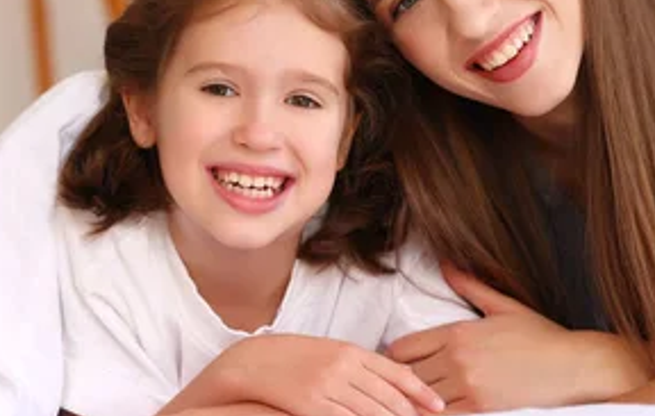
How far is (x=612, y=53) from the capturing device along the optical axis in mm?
1423

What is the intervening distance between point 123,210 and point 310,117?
199 mm

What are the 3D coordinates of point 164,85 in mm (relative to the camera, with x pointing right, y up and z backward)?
(-143, 108, -1469)

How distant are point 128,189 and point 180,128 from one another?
124 millimetres

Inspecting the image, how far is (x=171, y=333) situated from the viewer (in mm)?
1464

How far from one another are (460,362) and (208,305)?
0.81 feet

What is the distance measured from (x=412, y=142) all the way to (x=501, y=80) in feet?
0.45

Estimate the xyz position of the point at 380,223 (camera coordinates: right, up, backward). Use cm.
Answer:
(5, -1, -154)

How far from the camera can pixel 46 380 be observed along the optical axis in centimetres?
135

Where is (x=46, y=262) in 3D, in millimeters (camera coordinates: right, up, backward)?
(-239, -46, -1433)

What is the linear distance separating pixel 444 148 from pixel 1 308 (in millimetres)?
421

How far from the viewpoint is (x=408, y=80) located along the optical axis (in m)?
1.51

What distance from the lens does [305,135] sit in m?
1.42

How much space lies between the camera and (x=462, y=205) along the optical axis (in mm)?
1480

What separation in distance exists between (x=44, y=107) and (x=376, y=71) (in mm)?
321

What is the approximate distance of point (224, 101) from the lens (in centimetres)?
143

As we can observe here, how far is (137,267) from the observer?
1.47 metres

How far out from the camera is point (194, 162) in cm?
142
